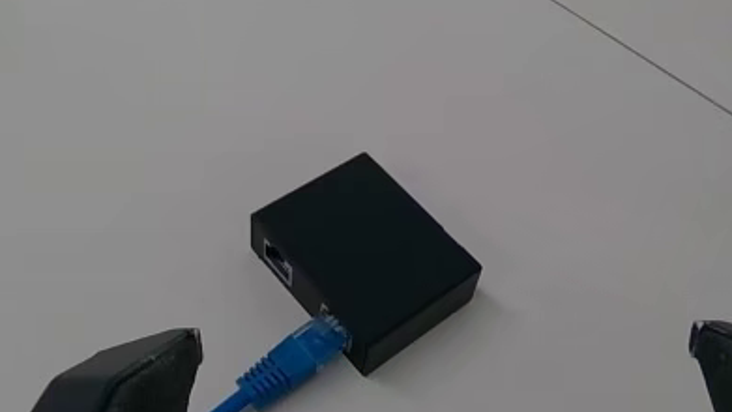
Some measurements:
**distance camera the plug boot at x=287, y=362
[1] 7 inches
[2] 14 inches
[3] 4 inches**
1

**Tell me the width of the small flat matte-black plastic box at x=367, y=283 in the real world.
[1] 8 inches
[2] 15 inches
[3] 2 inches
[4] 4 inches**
3

